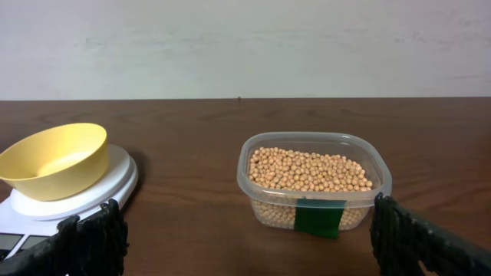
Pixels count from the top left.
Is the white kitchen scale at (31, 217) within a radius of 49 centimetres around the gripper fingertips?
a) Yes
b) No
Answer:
a) Yes
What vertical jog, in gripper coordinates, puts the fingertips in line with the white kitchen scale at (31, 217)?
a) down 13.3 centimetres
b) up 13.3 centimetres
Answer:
a) down 13.3 centimetres
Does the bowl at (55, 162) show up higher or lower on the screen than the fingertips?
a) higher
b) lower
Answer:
a) higher
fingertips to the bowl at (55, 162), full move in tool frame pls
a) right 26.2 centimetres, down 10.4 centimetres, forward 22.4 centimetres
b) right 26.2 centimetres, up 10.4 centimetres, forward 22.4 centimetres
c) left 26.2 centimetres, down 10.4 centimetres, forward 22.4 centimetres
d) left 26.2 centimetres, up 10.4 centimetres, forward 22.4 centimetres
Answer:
c) left 26.2 centimetres, down 10.4 centimetres, forward 22.4 centimetres
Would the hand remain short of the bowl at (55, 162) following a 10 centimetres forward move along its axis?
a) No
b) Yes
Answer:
b) Yes
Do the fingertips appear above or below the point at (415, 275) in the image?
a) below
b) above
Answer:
b) above
